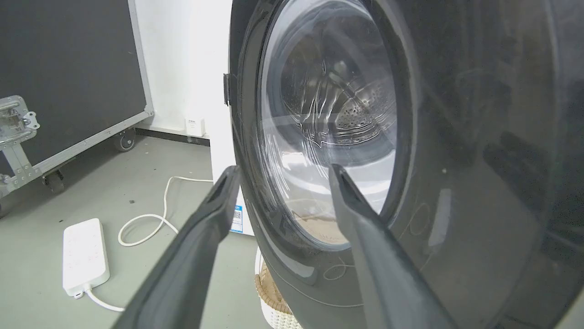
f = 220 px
For my depth test, please say which of the surface at (223, 300) and the black wheeled case @ (68, 82) is the farther object. the black wheeled case @ (68, 82)
What depth would a depth sensor at the camera report for the surface at (156, 158)? 109.5cm
Check whether the distance from the camera to the surface at (237, 299) exceeds 100cm. (yes/no) no
I want to know how far the surface at (122, 22) is from the black wheeled case @ (68, 82). 35.5cm
So how far away from us is the surface at (122, 22) in this picture? 90.7cm
How far is the surface at (223, 300) located from the surface at (59, 208)? 71.9cm
How far away from the viewer does the surface at (59, 208) sit? 76.5cm
